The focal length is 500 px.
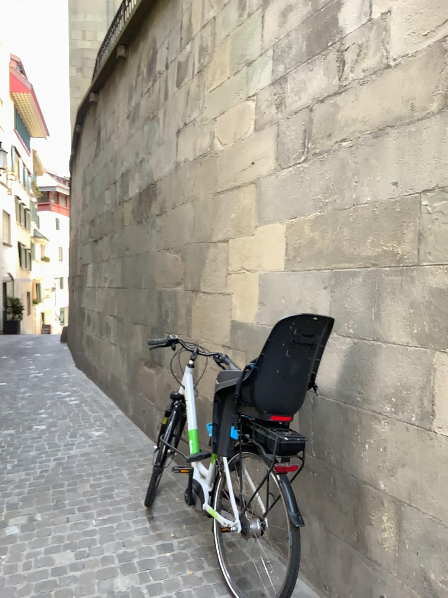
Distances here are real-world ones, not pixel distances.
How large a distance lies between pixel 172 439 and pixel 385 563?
1.61 meters

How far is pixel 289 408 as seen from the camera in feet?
7.05

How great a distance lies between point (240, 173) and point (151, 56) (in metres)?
2.45

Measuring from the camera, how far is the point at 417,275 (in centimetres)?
185

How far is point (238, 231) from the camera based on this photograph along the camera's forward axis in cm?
309

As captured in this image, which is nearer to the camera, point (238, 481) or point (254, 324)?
point (238, 481)

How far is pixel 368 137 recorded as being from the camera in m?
2.10

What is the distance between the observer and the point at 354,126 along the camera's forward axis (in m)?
2.18

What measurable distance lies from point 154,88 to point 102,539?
383cm

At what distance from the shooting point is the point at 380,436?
1993 mm

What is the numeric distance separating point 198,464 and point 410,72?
2141 millimetres

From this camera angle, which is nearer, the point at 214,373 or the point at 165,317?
the point at 214,373

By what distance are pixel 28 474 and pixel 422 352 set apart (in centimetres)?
314

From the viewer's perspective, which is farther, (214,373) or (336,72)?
(214,373)

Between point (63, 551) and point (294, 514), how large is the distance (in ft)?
4.33

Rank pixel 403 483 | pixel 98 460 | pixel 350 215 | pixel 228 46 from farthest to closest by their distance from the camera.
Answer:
pixel 98 460 → pixel 228 46 → pixel 350 215 → pixel 403 483

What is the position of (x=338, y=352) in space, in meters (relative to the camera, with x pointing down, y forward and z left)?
(0.25, 2.22, -0.50)

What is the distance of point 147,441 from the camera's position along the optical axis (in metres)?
4.49

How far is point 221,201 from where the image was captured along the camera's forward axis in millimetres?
3312

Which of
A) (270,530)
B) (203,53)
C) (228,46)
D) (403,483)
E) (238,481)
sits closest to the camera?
(403,483)

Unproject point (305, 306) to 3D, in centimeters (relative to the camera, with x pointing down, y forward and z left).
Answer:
(4, 243, -39)

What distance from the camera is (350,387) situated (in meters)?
2.16

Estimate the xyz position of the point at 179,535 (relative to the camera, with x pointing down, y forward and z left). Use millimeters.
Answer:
(1341, 2828, 256)
